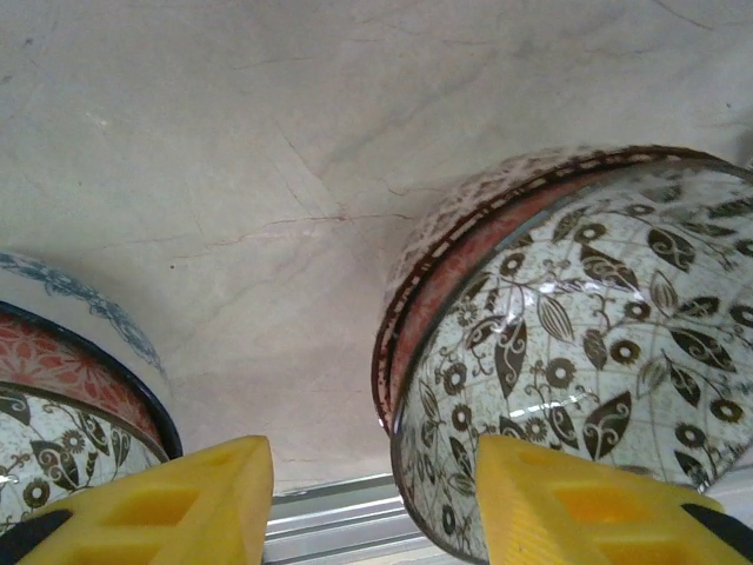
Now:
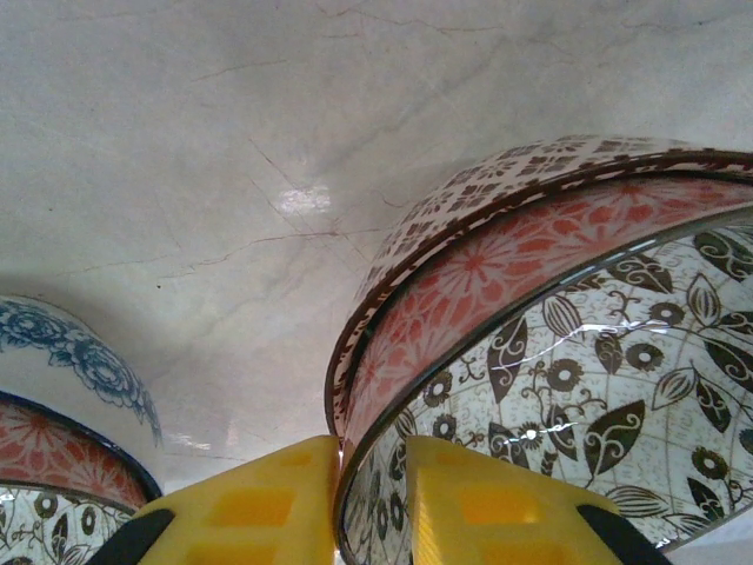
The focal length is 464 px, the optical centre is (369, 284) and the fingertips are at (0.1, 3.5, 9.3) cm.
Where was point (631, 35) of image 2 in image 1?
[589, 58]
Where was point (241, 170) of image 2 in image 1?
[266, 153]
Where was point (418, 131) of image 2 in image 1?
[421, 126]
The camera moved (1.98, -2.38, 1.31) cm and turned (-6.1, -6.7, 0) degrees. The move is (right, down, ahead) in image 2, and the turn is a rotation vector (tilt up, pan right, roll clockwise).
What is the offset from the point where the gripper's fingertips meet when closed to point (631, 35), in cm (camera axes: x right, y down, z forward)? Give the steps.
Same point in image 1: (589, 58)
Lens distortion: small
Corrected for the turn = (589, 58) rotated by (6.1, 6.7, 0) degrees = (677, -25)
Parallax in y = -25 - 35 = -60 px
Pixels from centre = -25 - 284 = -309 px
Depth = (focal length × move down - pixels from centre × move ahead) / parallax = (464 × (-2.38) - (-309) × 1.31) / (-60) = (-1104.32 - (-404.79)) / (-60) = -699.53 / (-60) = 11.7 cm
Right of the camera = (x - centre x) × depth / focal length = (631 - 369) × 11.7 / 464 = 6.6 cm
Down from the camera = (y - centre y) × depth / focal length = (35 - 284) × 11.7 / 464 = -6.3 cm
From the fingertips = (right, down, depth) - fingertips = (6.6, -6.3, 11.7) - (0.1, 3.5, 9.3) = (6.5, -9.8, 2.4) cm
Would the fingertips close on that exact spot? no
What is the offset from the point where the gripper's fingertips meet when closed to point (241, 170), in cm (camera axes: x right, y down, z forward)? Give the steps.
Same point in image 1: (266, 153)
Lens distortion: small
Corrected for the turn = (266, 153) rotated by (6.1, 6.7, 0) degrees = (319, 101)
Parallax in x = 319 - 241 = 78 px
Pixels from centre = 319 - 369 = -50 px
Depth = (focal length × move right - pixels from centre × move ahead) / parallax = (464 × 1.98 - (-50) × 1.31) / 78 = (918.72 - (-65.5)) / 78 = 984.22 / 78 = 12.6 cm
Right of the camera = (x - centre x) × depth / focal length = (241 - 369) × 12.6 / 464 = -3.5 cm
Down from the camera = (y - centre y) × depth / focal length = (170 - 284) × 12.6 / 464 = -3.1 cm
From the fingertips = (right, down, depth) - fingertips = (-3.5, -3.1, 12.6) - (0.1, 3.5, 9.3) = (-3.6, -6.6, 3.3) cm
Would the fingertips close on that exact spot? no
